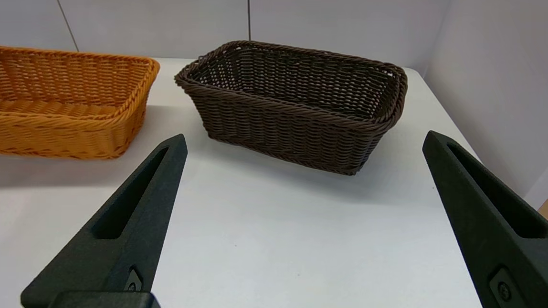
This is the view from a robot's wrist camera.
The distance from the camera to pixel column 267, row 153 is 16.4 inches.
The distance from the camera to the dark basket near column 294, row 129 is 14.2 inches.
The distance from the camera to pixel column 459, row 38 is 21.7 inches.
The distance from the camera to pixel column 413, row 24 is 24.6 inches.
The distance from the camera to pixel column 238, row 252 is 11.8 inches.
